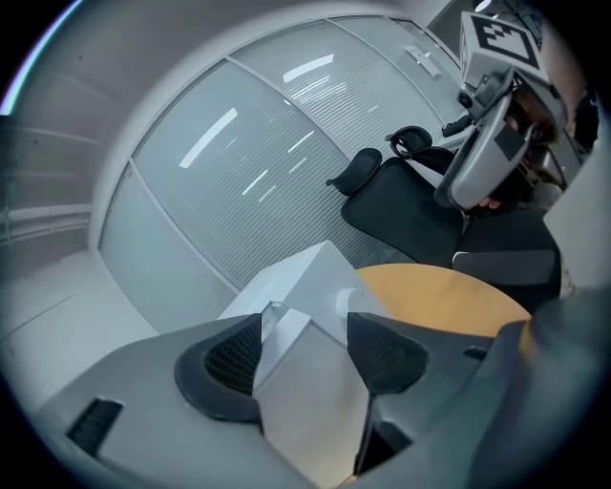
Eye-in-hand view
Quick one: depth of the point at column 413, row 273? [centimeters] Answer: about 31.3 cm
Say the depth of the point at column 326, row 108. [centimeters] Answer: about 68.4 cm
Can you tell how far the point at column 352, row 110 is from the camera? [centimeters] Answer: about 69.5 cm
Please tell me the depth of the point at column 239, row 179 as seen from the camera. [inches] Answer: about 29.1 in
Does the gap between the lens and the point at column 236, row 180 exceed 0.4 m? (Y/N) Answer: Y
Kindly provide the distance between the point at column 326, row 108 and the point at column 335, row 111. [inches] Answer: about 2.4 in
